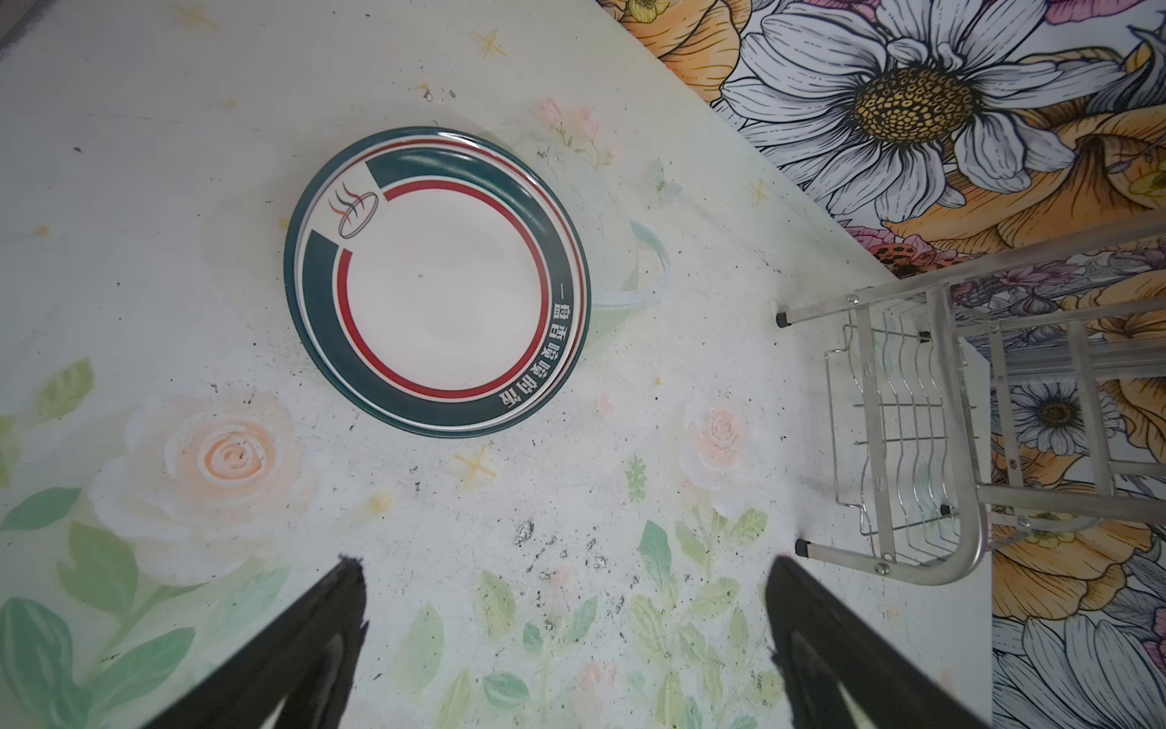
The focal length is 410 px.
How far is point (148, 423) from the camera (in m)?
0.220
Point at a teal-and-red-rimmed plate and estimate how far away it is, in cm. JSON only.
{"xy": [435, 264], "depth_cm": 29.1}
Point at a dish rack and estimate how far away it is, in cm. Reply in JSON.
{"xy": [937, 514], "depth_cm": 55.8}
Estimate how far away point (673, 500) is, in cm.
36.6
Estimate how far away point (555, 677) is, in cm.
29.7
